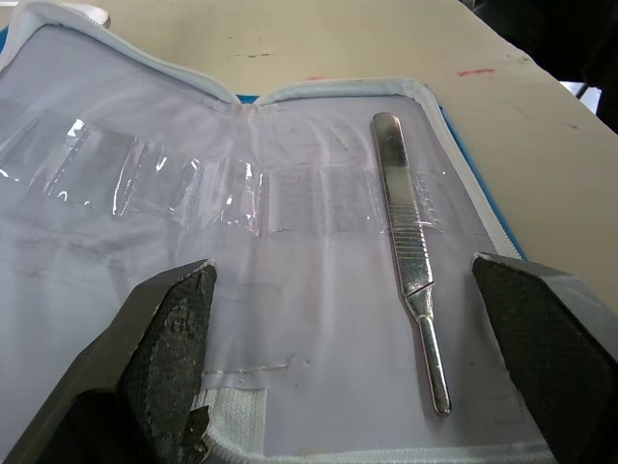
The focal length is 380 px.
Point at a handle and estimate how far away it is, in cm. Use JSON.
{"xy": [440, 396], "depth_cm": 8.1}
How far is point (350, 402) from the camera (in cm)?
8.2
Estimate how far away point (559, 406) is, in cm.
6.6
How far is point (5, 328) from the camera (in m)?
0.086
